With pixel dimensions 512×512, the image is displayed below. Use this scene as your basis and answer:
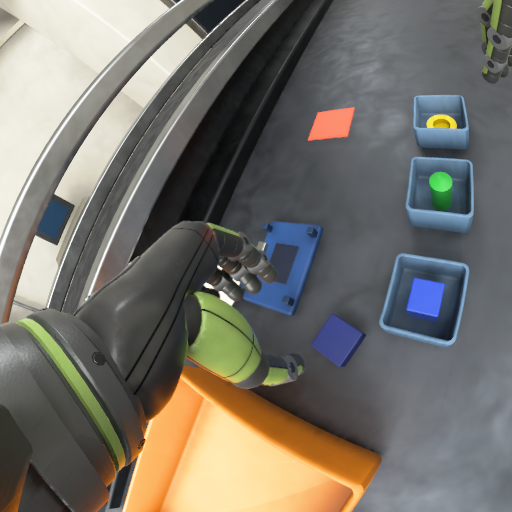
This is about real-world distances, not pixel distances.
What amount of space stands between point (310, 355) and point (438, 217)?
0.716 ft

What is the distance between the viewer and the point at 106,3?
1.110m

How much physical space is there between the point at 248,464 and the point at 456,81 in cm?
68.6

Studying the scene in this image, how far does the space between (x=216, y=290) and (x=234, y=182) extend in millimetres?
336

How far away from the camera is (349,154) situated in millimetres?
378

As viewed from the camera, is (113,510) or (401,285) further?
(113,510)

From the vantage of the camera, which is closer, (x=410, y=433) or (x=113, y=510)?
(x=410, y=433)

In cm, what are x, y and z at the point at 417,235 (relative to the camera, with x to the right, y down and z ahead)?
(19.3, -2.5, 27.2)

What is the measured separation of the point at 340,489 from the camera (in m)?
0.197

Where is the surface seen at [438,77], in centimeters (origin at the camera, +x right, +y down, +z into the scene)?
(33.2, -32.5, 31.5)

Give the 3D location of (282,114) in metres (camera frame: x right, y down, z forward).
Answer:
(0.060, -0.319, 0.530)

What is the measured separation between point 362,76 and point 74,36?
253.7 centimetres

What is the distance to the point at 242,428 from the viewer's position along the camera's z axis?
30.0 cm

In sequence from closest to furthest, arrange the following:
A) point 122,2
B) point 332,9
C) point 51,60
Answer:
point 332,9 < point 122,2 < point 51,60

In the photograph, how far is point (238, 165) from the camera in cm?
50.3

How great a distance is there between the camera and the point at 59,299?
0.586 meters

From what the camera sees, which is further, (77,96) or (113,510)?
(77,96)

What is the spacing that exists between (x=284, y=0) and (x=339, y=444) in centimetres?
103.7

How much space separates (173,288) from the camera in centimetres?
9.2

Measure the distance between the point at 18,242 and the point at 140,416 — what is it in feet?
1.149

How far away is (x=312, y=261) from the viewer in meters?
0.342

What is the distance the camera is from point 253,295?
1.216 ft

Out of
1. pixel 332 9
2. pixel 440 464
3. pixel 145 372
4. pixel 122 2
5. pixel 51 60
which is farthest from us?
pixel 51 60
